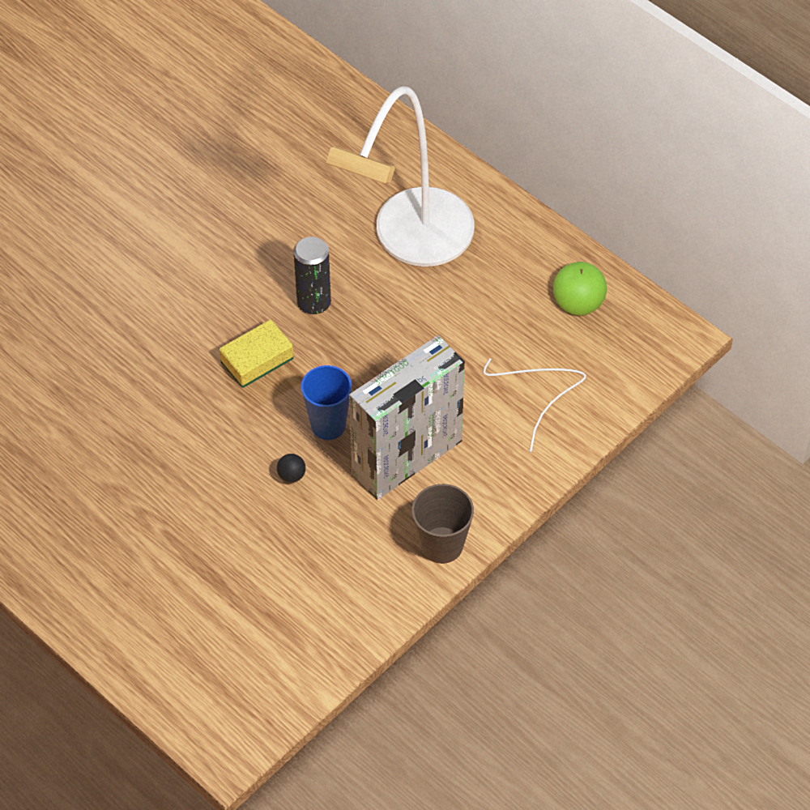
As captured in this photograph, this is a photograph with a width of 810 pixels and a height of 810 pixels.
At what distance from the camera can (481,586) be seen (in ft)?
13.391

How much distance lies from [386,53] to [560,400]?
1168mm

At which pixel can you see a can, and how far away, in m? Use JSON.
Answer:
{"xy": [312, 274], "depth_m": 3.460}

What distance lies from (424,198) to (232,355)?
15.47 inches

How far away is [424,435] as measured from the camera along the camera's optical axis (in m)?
3.316

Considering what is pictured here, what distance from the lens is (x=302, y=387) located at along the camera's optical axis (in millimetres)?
3344

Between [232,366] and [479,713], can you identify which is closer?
[232,366]

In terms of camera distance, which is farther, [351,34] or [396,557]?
[351,34]

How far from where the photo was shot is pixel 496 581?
4087 mm

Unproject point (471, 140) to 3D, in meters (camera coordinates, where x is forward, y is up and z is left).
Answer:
(4.358, 0.500, -0.125)

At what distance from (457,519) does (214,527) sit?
35.2 centimetres

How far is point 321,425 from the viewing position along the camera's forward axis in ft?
11.087

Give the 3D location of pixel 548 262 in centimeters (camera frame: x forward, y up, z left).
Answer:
(360.4, 22.2, -22.5)

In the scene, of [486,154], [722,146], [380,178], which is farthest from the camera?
[486,154]

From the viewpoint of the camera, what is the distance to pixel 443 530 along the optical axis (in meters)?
3.323

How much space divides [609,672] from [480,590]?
0.274m

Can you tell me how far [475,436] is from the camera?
3421 mm

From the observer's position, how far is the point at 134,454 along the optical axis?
3403 millimetres
